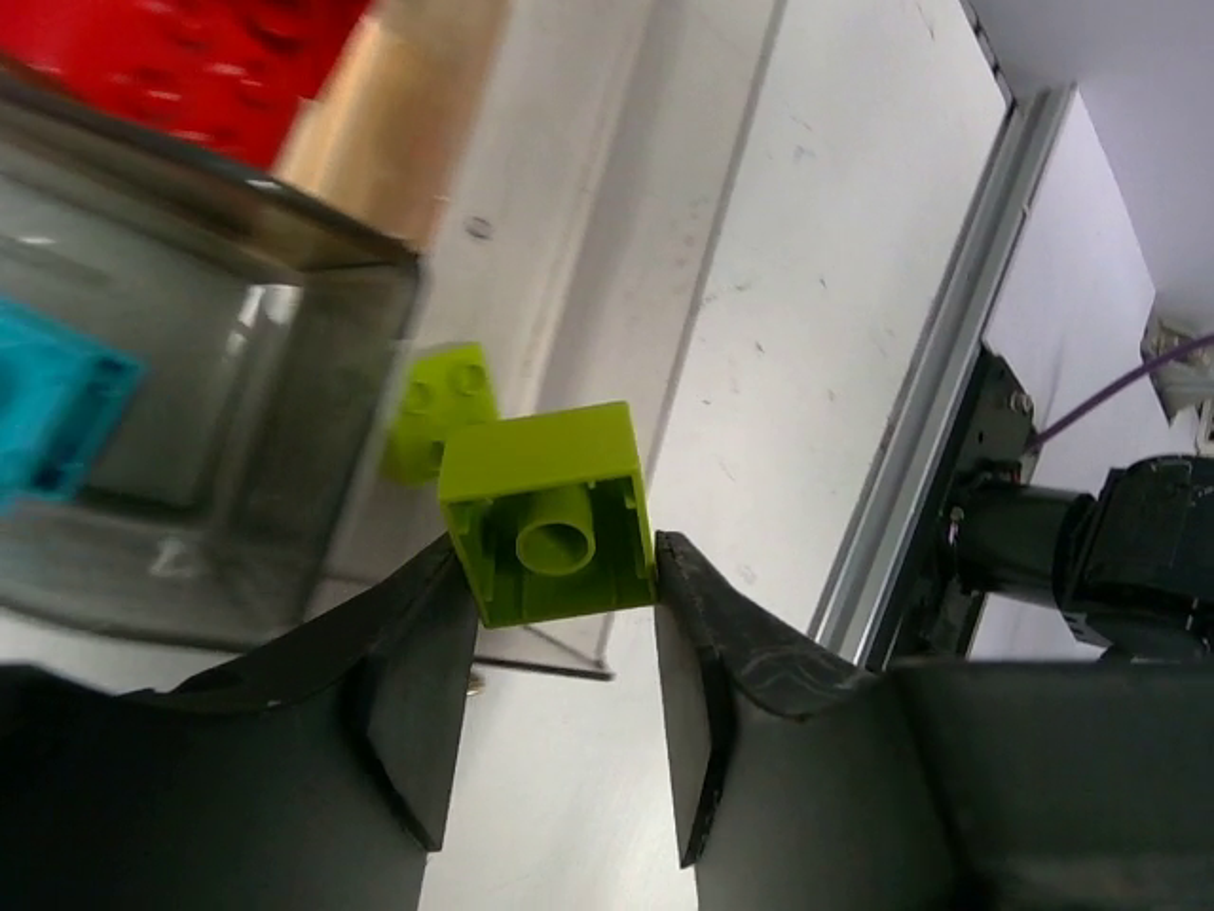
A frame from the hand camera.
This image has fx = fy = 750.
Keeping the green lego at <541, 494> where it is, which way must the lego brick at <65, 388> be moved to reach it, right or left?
right
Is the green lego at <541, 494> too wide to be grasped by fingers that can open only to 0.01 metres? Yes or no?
Yes.
